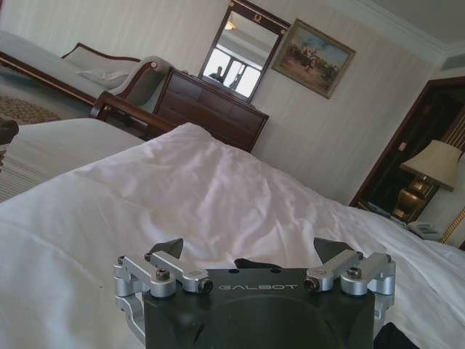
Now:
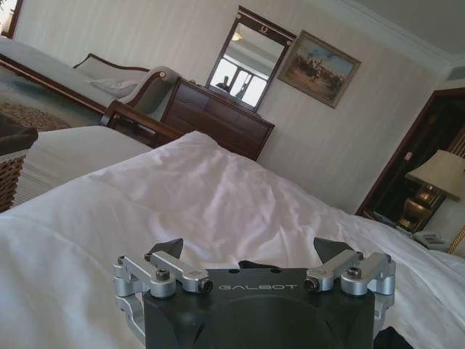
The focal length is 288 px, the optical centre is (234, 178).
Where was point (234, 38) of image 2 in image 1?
[227, 27]
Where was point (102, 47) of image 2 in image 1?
[91, 36]
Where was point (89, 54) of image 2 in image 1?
[78, 44]
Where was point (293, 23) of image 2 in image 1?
[287, 11]
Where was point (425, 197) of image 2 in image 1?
[419, 187]
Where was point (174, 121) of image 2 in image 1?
[166, 112]
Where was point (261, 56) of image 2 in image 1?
[254, 46]
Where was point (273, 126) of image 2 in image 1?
[267, 117]
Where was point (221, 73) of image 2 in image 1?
[215, 63]
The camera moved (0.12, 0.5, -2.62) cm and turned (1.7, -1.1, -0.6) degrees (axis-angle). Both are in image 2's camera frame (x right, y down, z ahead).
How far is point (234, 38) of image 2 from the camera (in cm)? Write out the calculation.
In image 1: (227, 27)
Lens distortion: small
With the camera's turn undone = (227, 27) rotated by (-1.7, 1.1, 0.6) degrees = (234, 38)
Shift in x = 234 − 234 = 0 px, too small to triangulate
Depth ≈ 328.6 cm
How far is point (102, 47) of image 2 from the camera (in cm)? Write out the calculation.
In image 1: (91, 36)
Lens distortion: small
With the camera's turn undone = (91, 36) rotated by (-1.7, 1.1, 0.6) degrees = (101, 46)
Shift in x = 101 − 102 = -1 px, too small to triangulate
Depth ≈ 336.7 cm
